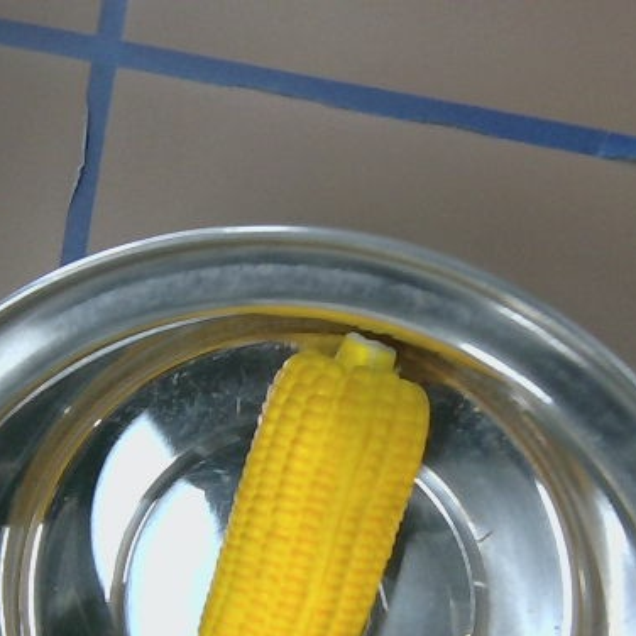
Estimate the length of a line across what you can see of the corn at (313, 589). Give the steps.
Actual size: about 4.7 cm
Edges: (219, 559), (371, 608)
Apparent size = sqrt((371 - 219)^2 + (608 - 559)^2) = 160 px
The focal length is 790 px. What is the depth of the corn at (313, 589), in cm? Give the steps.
Depth = focal length * actual size / apparent size = 790 * 4.7 / 160 = 23.2 cm
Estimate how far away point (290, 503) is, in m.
0.221
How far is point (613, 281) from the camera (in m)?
0.297
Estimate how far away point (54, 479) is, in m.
0.255
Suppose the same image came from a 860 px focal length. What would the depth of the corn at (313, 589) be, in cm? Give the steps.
Depth = focal length * actual size / apparent size = 860 * 4.7 / 160 = 25.3 cm
